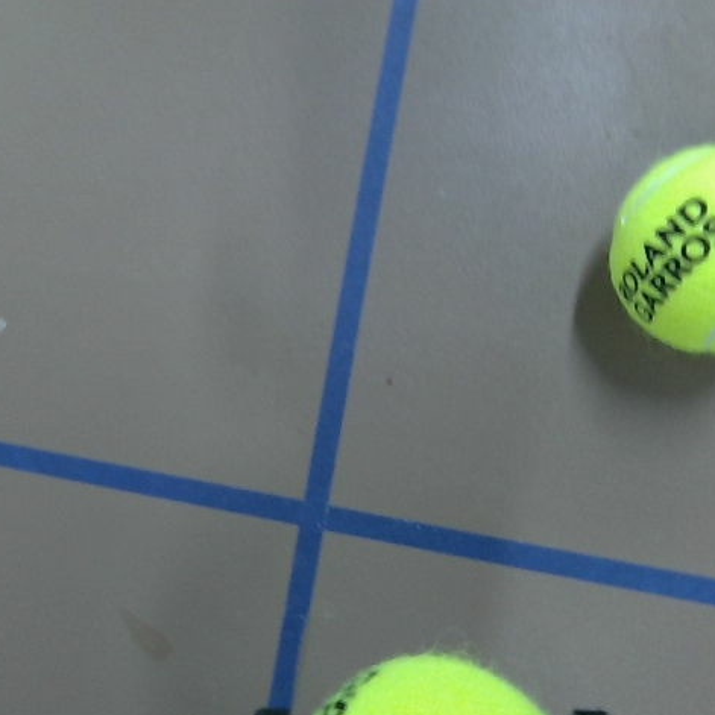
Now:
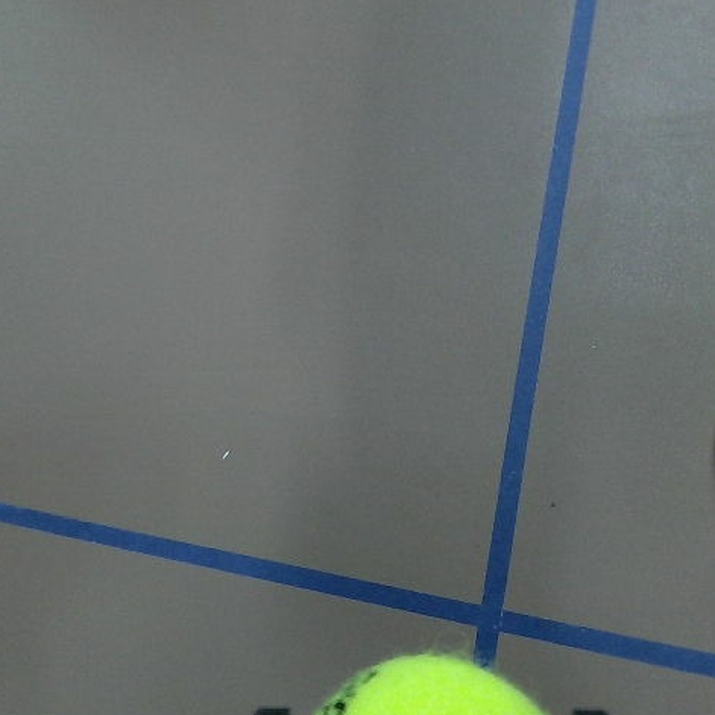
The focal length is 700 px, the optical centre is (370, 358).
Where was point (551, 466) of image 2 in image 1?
[388, 337]
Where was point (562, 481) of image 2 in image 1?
[400, 354]
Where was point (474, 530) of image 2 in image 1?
[297, 413]
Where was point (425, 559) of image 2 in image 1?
[240, 448]
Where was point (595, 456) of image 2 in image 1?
[439, 324]
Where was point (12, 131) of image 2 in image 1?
out of view
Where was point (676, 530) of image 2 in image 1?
[527, 408]
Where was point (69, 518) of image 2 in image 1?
out of view
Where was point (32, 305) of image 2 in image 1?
out of view
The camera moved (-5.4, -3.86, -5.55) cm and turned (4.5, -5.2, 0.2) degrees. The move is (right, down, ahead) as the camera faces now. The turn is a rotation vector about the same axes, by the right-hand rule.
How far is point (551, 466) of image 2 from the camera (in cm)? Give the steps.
Match in image 1: (388, 337)
Lens distortion: small
Without the rotation = (388, 337) rotated by (-4.5, 5.2, -0.2) degrees = (452, 392)
Disparity in x = 452 - 551 = -99 px
Pixels from centre = 452 - 370 = 82 px
Depth = (focal length × move right - pixels from centre × move ahead) / disparity = (700 × (-5.4) - 82 × (-5.55)) / (-99) = (-3780 - (-455.1)) / (-99) = -3324.9 / (-99) = 33.6 cm
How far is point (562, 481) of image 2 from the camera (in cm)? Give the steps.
Match in image 1: (400, 354)
Lens distortion: small
Without the rotation = (400, 354) rotated by (-4.5, 5.2, -0.2) degrees = (464, 409)
Disparity in x = 464 - 562 = -98 px
Pixels from centre = 464 - 370 = 94 px
Depth = (focal length × move right - pixels from centre × move ahead) / disparity = (700 × (-5.4) - 94 × (-5.55)) / (-98) = (-3780 - (-521.7)) / (-98) = -3258.3 / (-98) = 33.2 cm
